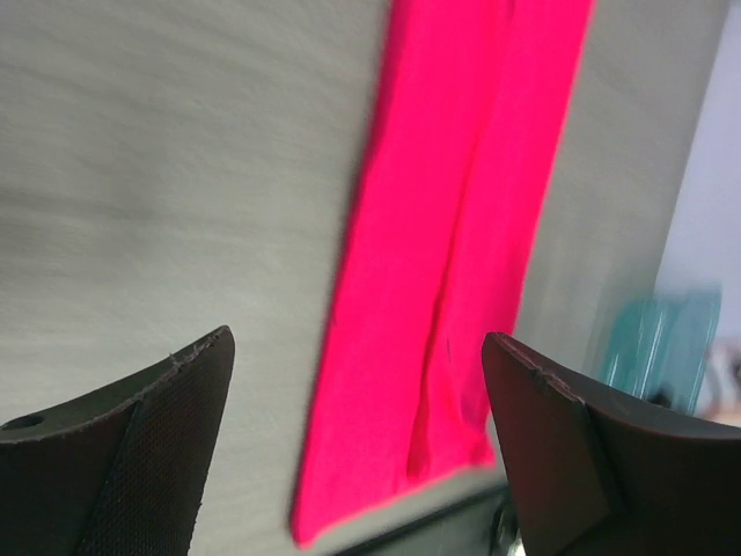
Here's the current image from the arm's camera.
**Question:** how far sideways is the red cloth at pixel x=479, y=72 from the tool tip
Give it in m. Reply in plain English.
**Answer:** The left/right gap between the gripper fingers and the red cloth at pixel x=479, y=72 measures 0.082 meters right.

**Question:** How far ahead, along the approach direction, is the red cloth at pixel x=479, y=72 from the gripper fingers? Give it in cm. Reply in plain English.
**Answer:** Projected onto the approach axis, the distance from the fingertips to the red cloth at pixel x=479, y=72 comes to 23.7 centimeters.

